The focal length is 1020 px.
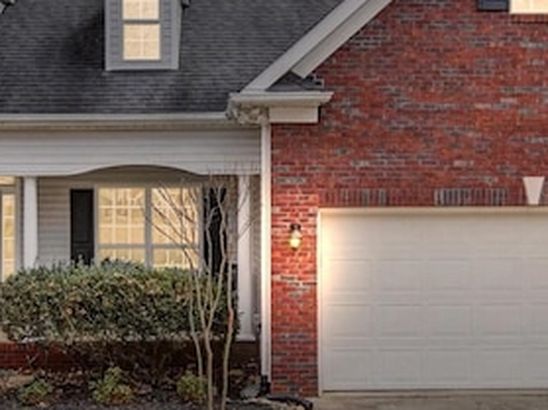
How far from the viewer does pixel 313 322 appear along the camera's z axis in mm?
12859

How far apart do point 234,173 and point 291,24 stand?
336cm

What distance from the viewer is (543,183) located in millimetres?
12947

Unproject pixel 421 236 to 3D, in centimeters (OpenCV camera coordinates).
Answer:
(189, 40, 1316)

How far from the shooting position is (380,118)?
1284cm

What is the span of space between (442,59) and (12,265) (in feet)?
25.4

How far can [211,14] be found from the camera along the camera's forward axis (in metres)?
17.1

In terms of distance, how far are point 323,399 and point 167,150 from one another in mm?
4479

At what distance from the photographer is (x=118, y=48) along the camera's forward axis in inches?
627

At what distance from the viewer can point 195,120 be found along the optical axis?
48.3ft

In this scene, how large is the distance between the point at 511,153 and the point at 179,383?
5030 millimetres

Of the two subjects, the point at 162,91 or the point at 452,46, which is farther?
the point at 162,91

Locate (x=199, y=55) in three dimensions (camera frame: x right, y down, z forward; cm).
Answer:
(-120, -239, 1616)

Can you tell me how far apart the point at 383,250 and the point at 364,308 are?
2.60 ft

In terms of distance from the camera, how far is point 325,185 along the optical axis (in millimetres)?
12800

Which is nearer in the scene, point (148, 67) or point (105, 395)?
point (105, 395)

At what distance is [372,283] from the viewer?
13.1 metres

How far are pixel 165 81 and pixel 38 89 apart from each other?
195 centimetres

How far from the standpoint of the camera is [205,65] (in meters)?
16.0

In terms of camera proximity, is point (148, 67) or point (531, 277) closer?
point (531, 277)

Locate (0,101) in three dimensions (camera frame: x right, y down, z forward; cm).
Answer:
(-407, -155, 1497)
